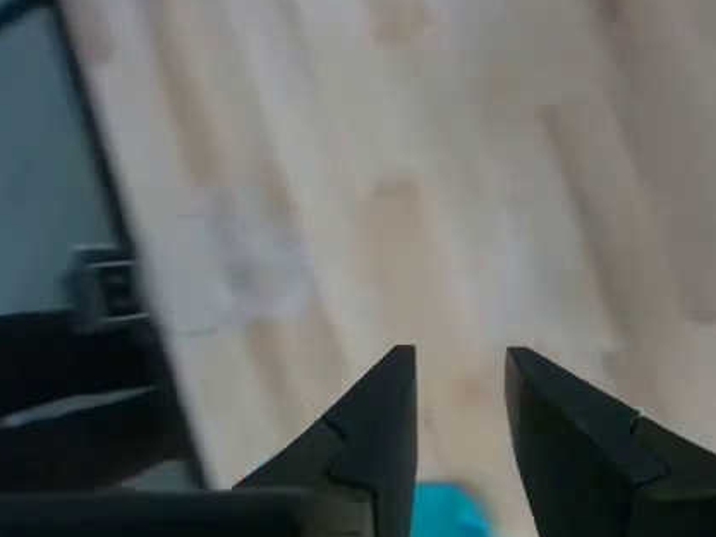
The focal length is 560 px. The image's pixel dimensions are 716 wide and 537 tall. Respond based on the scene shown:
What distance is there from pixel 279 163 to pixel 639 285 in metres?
0.258

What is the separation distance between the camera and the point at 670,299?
31.2cm

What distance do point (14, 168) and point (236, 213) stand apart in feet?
5.218

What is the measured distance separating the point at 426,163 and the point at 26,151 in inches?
65.96

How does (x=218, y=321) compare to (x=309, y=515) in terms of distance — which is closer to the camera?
(x=309, y=515)

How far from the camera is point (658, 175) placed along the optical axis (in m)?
0.313

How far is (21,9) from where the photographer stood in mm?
1675

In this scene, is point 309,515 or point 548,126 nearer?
point 309,515

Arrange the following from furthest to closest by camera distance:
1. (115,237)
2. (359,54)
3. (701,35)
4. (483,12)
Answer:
1. (115,237)
2. (359,54)
3. (483,12)
4. (701,35)

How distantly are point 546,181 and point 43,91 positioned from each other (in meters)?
1.711

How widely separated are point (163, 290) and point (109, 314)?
49 mm

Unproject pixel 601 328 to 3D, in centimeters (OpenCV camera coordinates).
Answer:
(14.9, 3.7, 32.7)

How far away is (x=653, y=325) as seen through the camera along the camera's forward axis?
1.036 ft

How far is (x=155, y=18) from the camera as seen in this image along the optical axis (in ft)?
1.484

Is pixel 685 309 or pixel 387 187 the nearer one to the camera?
pixel 685 309

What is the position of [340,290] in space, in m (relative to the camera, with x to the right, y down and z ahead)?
(-0.011, 0.016, 0.396)

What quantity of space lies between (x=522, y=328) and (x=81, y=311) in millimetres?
305

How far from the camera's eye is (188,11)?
441 mm

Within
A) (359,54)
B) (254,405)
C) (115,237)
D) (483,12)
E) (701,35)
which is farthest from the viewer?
(115,237)

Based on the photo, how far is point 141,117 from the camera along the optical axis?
45.9 centimetres

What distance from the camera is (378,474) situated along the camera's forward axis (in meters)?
0.061

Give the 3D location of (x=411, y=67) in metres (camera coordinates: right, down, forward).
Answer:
(0.036, -0.134, 0.372)

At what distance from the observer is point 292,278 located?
1.347 feet
